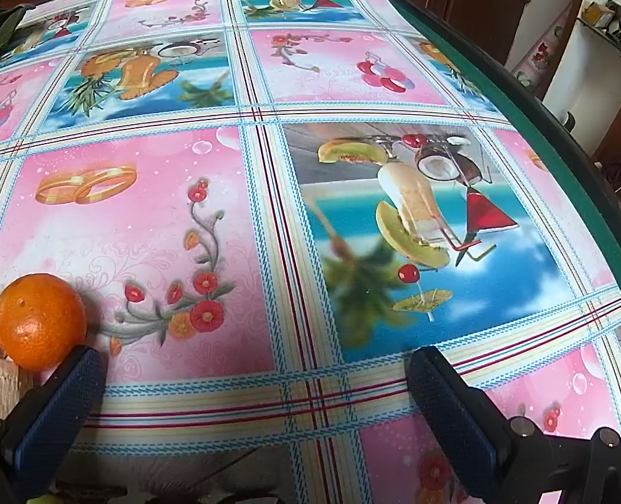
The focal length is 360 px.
How far back from the lens is pixel (518, 363), in centimetres? Reply in plain English.

Looks like 12.3 centimeters.

Am I right that pixel (522, 108) is closer to the camera than pixel (353, 140), or not?

No.

Order pixel (468, 314) and pixel (39, 459) by distance to the camera: which is closest? Reply in plain English.

Pixel (39, 459).

Looking at this photo, what's the depth of pixel (366, 106), in centimetres? Reply in plain English.

20.7 centimeters from the camera.

Does pixel (247, 105) sit beyond the 40 centimeters mark from the camera?

No.

